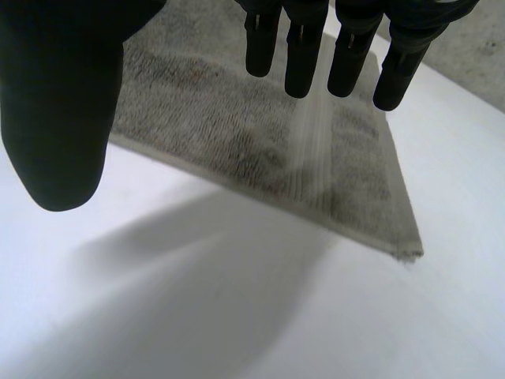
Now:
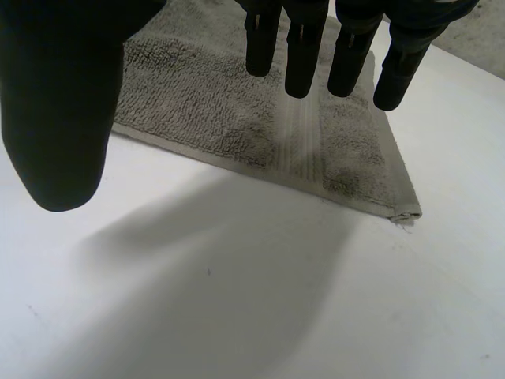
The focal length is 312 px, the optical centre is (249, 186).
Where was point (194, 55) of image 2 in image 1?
[217, 74]
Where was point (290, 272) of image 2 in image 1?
[295, 302]
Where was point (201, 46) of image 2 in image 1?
[224, 66]
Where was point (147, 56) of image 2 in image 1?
[172, 73]
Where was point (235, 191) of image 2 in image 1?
[247, 216]
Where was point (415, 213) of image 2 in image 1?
[417, 251]
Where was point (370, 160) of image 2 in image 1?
[377, 194]
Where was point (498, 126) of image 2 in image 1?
[503, 166]
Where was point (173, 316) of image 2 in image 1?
[183, 338]
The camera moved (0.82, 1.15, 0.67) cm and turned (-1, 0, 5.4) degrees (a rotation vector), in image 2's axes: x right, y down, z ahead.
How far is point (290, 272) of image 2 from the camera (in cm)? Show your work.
Match in image 1: (295, 302)
Lens distortion: small
With the camera's turn undone = (295, 302) rotated by (1, 0, -5.4) degrees = (305, 291)
Parallax in y = 291 − 272 = 19 px
Pixels from centre = 291 − 186 = 105 px
Depth = (focal length × move down − pixels from centre × move ahead) / parallax = (312 × 1.15 − 105 × 0.67) / 19 = (358.8 − 70.35) / 19 = 288.45 / 19 = 15.2 cm
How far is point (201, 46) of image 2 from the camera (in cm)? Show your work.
Match in image 1: (224, 66)
Lens distortion: small
With the camera's turn undone = (224, 66) rotated by (1, 0, -5.4) degrees = (212, 63)
Parallax in y = 63 − 46 = 17 px
Pixels from centre = 63 − 186 = -123 px
Depth = (focal length × move down − pixels from centre × move ahead) / parallax = (312 × 1.15 − (-123) × 0.67) / 17 = (358.8 − (-82.41)) / 17 = 441.21 / 17 = 26.0 cm
